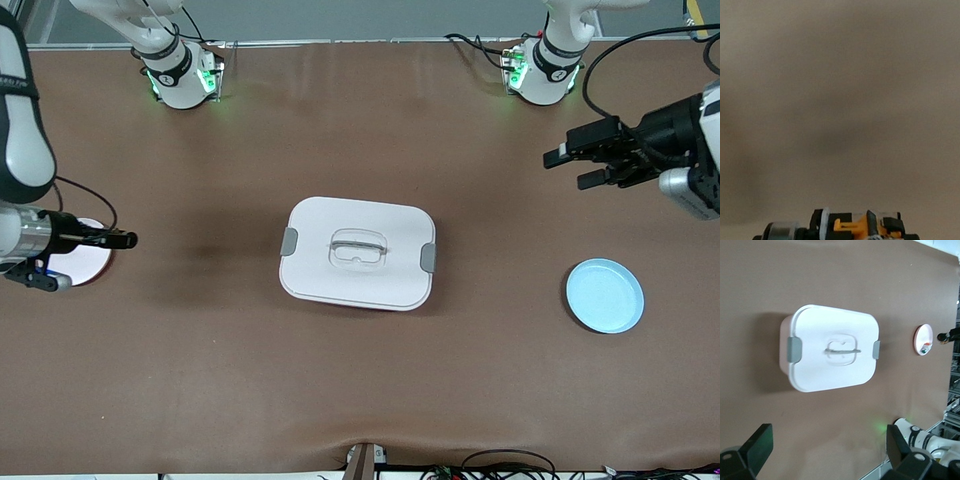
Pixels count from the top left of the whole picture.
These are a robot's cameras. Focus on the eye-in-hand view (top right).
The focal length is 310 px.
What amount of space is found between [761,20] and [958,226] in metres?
0.37

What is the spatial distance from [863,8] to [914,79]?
0.10 m

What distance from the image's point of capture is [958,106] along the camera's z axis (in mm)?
350

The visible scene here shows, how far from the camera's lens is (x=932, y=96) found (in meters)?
0.35

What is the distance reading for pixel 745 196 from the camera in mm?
479

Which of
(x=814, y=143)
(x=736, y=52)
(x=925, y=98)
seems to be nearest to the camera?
(x=925, y=98)

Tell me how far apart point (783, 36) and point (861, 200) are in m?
0.24

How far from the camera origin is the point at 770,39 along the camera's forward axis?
0.37 meters

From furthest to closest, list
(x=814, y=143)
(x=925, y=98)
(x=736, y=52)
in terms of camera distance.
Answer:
(x=814, y=143) → (x=736, y=52) → (x=925, y=98)

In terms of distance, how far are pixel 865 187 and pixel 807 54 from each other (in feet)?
0.64

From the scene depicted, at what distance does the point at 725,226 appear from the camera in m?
0.52

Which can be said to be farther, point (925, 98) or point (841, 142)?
point (841, 142)

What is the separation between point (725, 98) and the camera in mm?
412

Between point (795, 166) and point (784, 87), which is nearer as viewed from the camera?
point (784, 87)

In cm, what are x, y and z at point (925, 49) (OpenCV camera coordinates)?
(9.3, -7.6, 33.3)

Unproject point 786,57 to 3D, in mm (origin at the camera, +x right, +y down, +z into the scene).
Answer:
(-63, -73, 371)

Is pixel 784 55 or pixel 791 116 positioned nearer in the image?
pixel 784 55

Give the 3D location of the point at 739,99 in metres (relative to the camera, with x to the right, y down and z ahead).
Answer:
(-0.130, -0.026, 0.408)

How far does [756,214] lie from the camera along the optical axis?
0.49 metres

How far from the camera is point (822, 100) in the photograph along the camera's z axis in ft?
1.26

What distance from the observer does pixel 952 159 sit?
379 millimetres

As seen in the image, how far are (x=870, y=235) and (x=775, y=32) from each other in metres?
0.29

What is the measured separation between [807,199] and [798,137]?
10.4cm
